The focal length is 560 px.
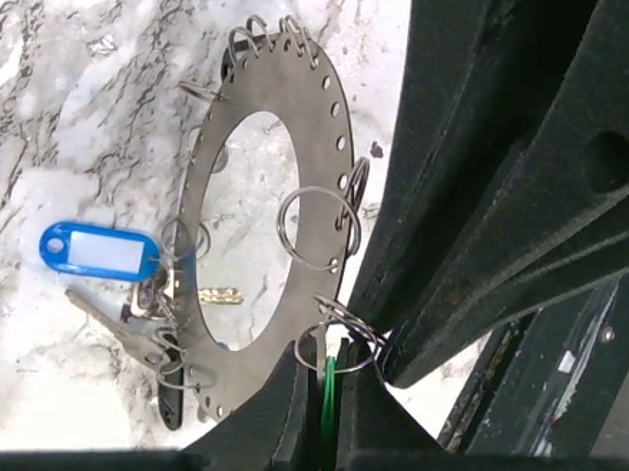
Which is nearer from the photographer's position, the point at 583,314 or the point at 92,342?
the point at 92,342

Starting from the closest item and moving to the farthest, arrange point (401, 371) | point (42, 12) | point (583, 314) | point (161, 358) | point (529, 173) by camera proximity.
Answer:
1. point (529, 173)
2. point (401, 371)
3. point (42, 12)
4. point (161, 358)
5. point (583, 314)

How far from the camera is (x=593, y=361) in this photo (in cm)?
40.9

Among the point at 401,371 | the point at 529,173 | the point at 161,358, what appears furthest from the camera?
the point at 161,358

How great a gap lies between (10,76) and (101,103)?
34 millimetres

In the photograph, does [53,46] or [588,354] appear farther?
[588,354]

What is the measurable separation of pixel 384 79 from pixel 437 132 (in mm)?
224

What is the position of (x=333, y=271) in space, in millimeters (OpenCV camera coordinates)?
(5, 10, 156)

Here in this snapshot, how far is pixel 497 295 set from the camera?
113mm

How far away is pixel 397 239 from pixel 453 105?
0.102ft

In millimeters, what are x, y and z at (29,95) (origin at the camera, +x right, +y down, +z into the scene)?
(-115, -56, 240)

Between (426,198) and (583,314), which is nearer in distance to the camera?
(426,198)

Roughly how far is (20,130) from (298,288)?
146 millimetres

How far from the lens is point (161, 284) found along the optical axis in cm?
26.5

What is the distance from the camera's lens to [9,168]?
0.782 feet

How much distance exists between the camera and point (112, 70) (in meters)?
0.252

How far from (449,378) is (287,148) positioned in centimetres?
18.0

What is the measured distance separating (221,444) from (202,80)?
0.718 feet

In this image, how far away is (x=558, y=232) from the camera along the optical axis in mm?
85

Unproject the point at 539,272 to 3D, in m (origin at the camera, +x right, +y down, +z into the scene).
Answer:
(0.042, 0.007, 0.102)

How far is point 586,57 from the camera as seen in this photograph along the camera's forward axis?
7.0cm

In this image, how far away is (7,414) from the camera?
24.4cm

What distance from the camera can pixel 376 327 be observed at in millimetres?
128
